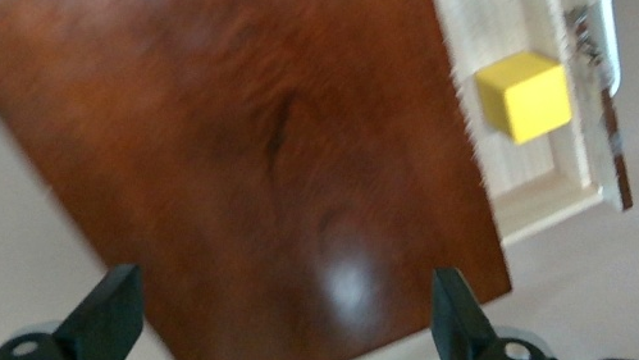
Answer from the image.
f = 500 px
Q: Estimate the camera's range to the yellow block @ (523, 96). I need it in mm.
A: Roughly 369 millimeters
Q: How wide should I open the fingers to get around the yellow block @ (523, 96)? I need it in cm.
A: Roughly 6.7 centimeters
